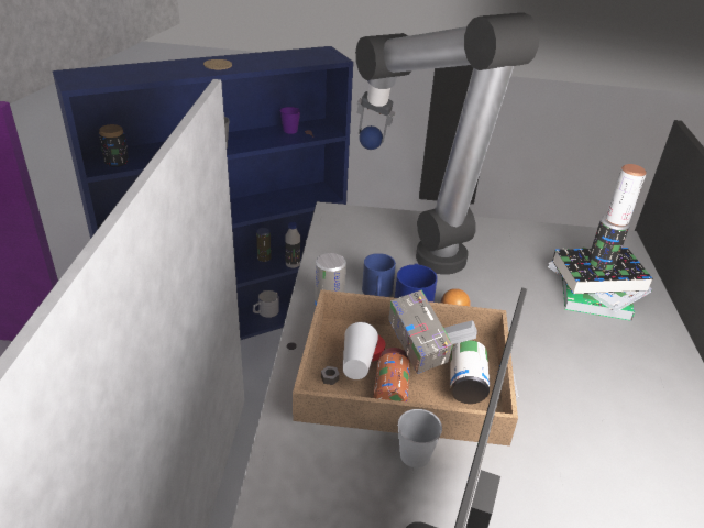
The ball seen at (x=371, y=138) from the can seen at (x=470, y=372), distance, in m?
0.8 m
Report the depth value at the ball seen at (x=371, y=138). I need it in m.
1.8 m
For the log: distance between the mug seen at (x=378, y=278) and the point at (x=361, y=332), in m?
0.2 m
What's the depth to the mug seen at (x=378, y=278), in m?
1.4 m
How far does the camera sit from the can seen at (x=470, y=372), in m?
1.2 m
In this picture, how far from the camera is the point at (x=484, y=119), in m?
1.3 m
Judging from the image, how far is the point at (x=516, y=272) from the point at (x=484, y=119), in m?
0.5 m
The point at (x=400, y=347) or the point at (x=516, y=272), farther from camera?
the point at (x=516, y=272)
